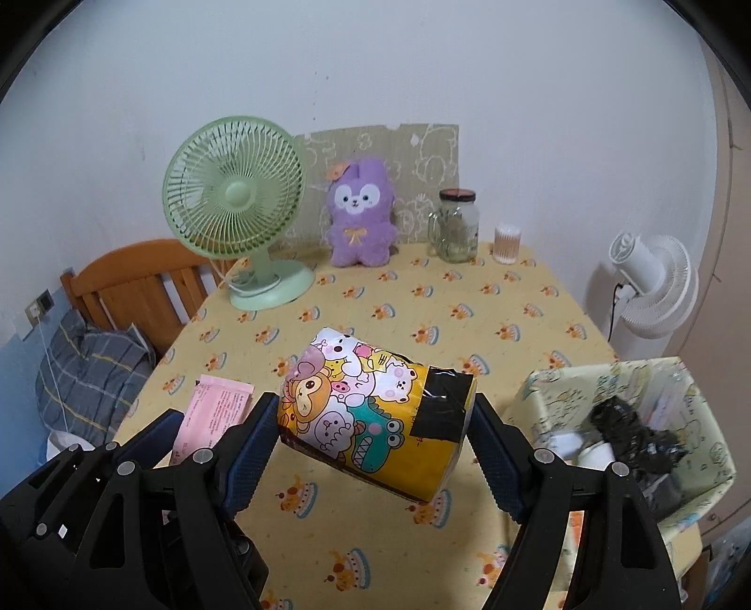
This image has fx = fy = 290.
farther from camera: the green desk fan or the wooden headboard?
the wooden headboard
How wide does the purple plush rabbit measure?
12.3 centimeters
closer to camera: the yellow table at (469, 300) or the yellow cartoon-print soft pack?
the yellow cartoon-print soft pack
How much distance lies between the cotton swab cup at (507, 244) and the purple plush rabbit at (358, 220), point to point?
30.0 centimeters
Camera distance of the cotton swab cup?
52.5 centimeters
